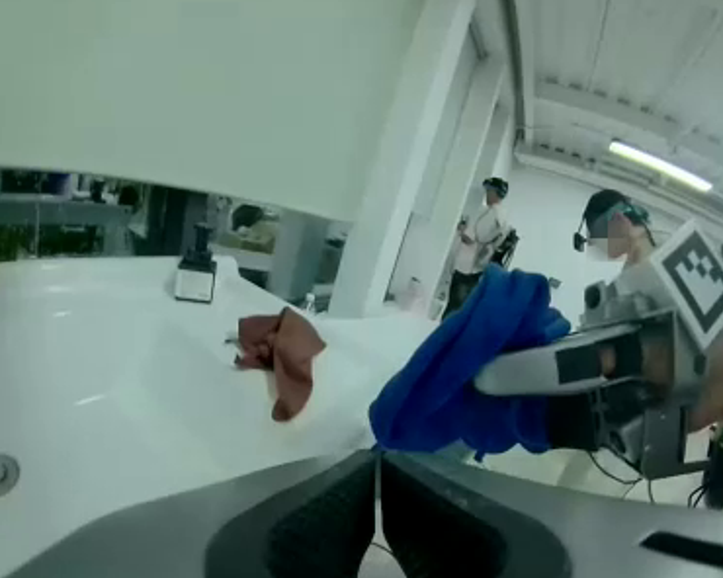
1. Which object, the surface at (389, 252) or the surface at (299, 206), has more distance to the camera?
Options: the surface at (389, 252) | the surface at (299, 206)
the surface at (389, 252)
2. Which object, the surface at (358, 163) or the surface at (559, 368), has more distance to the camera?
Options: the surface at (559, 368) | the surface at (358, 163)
the surface at (358, 163)
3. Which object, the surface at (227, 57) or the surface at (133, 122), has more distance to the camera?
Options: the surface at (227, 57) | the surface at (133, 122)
the surface at (227, 57)
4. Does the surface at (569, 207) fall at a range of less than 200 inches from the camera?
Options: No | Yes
Yes
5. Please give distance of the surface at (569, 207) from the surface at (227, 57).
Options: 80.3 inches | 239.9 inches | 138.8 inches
138.8 inches
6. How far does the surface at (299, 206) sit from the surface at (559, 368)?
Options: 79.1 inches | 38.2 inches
38.2 inches
